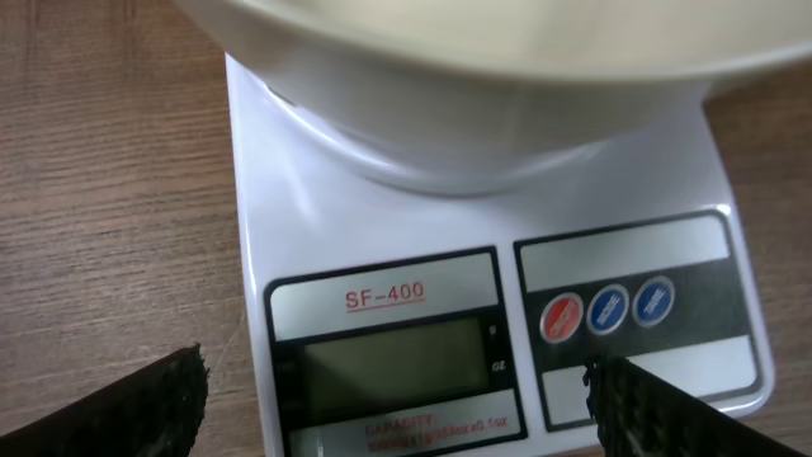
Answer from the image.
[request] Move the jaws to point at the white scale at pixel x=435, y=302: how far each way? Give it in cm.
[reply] Shift it 0.9 cm to the right and 0.2 cm up.
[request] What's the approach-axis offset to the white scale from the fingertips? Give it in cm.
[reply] 2.6 cm ahead.
